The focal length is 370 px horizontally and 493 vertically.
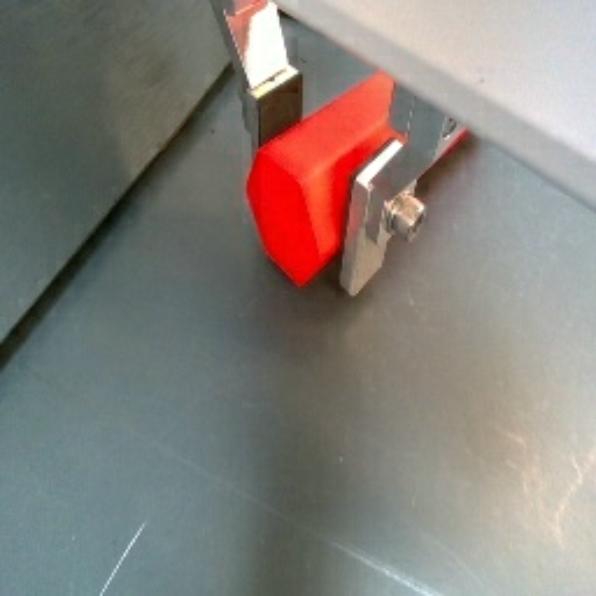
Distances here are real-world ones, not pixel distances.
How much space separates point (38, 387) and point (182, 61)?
5.65 inches

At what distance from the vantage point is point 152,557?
0.336 feet

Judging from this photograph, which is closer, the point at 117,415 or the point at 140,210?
the point at 117,415

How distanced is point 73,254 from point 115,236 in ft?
0.065

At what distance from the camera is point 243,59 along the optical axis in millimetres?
123

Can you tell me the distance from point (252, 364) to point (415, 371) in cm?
5.9

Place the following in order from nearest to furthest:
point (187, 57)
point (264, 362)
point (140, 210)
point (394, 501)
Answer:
point (394, 501)
point (264, 362)
point (140, 210)
point (187, 57)

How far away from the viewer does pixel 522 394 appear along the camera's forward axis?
0.129 m

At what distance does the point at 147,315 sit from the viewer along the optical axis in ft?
0.466

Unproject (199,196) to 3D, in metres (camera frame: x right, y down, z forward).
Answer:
(-0.045, -0.038, 0.177)

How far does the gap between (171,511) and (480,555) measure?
9.1 cm

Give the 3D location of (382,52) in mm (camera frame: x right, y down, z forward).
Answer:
(18, -37, 72)

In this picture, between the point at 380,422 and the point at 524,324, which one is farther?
the point at 524,324

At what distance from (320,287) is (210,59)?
134 millimetres

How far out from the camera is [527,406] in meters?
0.127

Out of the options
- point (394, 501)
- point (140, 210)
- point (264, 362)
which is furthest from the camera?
point (140, 210)

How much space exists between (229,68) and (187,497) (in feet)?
0.660

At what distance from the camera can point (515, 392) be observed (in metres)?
0.129

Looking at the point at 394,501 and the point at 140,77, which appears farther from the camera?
the point at 140,77

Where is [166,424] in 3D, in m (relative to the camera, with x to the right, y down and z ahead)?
(-0.041, 0.031, 0.121)

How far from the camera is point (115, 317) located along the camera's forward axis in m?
0.141

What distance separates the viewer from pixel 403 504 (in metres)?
0.111

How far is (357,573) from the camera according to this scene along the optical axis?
0.102 metres
